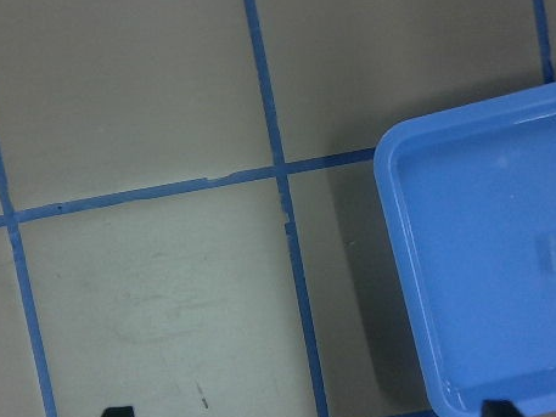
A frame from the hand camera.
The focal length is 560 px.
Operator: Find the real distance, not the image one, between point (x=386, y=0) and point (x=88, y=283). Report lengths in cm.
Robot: Approximately 35.9 centimetres.
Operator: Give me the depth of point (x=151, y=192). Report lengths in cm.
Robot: Depth: 49.3 centimetres.
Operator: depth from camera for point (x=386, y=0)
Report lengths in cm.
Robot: Roughly 48.9 centimetres.
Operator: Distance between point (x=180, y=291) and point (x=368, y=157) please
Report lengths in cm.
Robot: That's roughly 20.3 centimetres.
